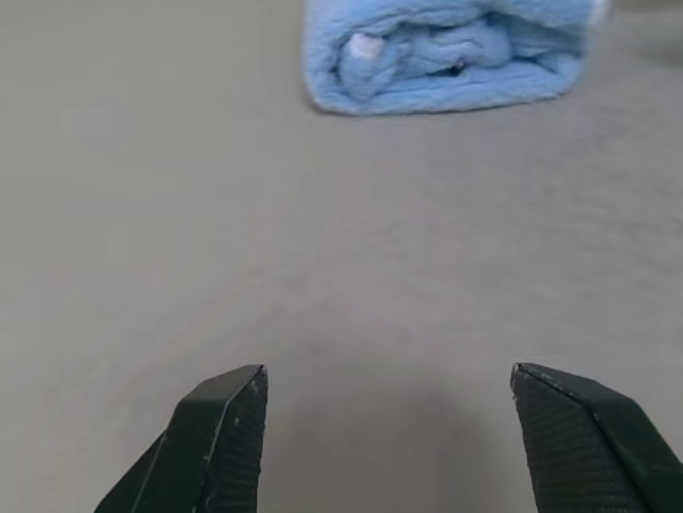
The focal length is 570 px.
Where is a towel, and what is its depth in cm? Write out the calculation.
Location: (445, 48)
Edge pixels: (302, 52), (585, 52)
Size in pixels = 585 − 302 = 283 px
Real size ≈ 10.3 cm
Depth = focal length × real size / size in pixels = 570 × 10.3 / 283 = 20.7 cm
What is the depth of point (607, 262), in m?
0.17
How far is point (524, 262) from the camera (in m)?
0.17
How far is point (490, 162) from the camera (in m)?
0.21
